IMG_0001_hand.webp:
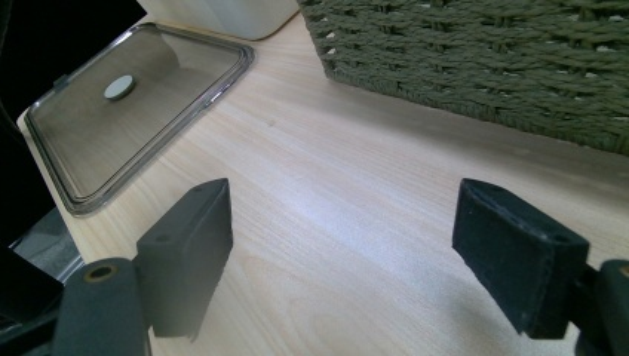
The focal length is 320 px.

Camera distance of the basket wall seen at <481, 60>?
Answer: 14.1cm
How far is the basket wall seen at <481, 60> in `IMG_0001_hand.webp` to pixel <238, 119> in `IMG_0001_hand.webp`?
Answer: 16.8cm
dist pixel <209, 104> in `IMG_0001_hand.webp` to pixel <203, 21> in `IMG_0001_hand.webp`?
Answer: 13.1cm
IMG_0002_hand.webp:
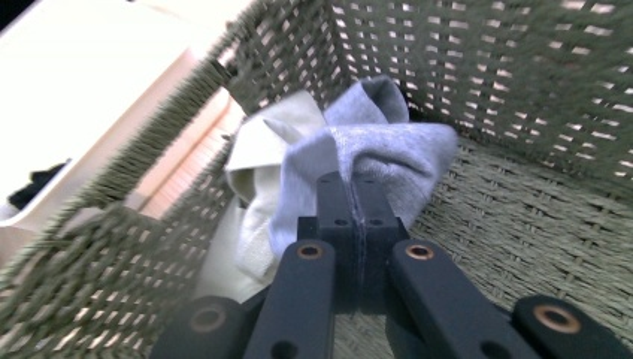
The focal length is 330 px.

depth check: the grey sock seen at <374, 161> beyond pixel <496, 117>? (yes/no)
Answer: no
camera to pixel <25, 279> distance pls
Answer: 14.0cm
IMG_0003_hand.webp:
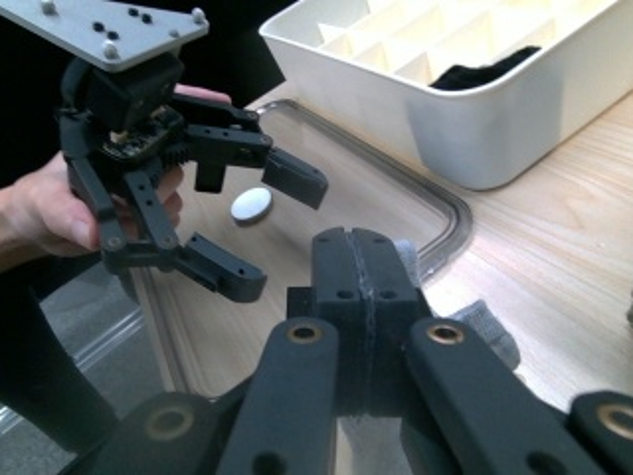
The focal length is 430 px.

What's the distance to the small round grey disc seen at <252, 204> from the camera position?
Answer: 34.1cm
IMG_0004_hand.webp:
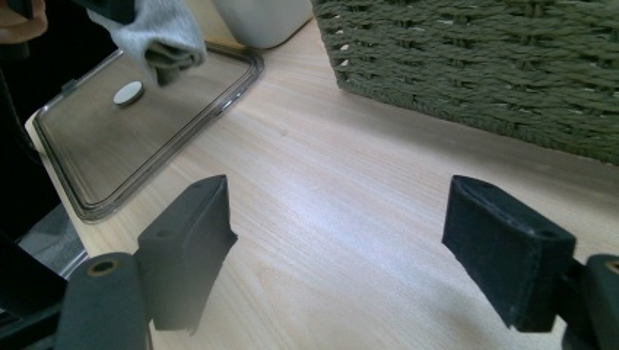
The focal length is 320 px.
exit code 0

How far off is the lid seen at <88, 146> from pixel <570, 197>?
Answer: 38.0cm
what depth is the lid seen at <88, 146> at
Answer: 31.5cm
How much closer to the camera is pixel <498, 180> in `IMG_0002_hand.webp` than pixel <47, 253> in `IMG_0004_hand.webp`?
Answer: 109.6cm
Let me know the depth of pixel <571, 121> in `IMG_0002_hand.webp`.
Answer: 16.6cm
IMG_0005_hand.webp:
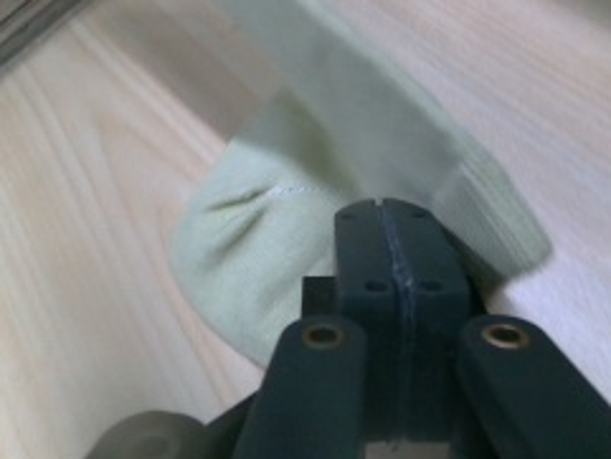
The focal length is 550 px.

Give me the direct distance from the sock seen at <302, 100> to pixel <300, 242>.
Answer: 3.7cm
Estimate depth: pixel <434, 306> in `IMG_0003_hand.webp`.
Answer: 22.8cm
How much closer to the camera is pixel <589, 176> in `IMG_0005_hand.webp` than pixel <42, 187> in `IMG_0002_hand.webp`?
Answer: 13.3cm
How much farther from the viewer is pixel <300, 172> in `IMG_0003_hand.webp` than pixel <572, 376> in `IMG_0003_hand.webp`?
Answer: 6.6cm
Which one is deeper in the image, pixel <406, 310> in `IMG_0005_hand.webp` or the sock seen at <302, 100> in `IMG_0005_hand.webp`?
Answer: the sock seen at <302, 100> in `IMG_0005_hand.webp`
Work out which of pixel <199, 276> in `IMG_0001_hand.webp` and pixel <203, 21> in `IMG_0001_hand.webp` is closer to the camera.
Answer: pixel <199, 276> in `IMG_0001_hand.webp`
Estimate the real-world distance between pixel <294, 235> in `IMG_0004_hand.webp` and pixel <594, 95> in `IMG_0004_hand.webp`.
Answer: 14.3cm
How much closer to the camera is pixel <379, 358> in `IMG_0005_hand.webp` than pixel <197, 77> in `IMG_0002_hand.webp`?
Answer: 8.1cm
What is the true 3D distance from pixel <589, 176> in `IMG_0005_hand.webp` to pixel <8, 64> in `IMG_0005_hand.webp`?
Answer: 18.5cm
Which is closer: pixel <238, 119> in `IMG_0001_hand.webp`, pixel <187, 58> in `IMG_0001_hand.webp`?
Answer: pixel <238, 119> in `IMG_0001_hand.webp`
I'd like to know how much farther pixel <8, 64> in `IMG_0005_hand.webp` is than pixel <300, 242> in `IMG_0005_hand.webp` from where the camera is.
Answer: 8.7cm
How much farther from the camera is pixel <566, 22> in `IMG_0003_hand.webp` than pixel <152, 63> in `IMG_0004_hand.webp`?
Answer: 6.6cm
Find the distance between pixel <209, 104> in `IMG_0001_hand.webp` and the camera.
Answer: 27.0cm
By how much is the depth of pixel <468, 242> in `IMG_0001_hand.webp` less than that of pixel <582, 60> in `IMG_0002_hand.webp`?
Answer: 4.7cm
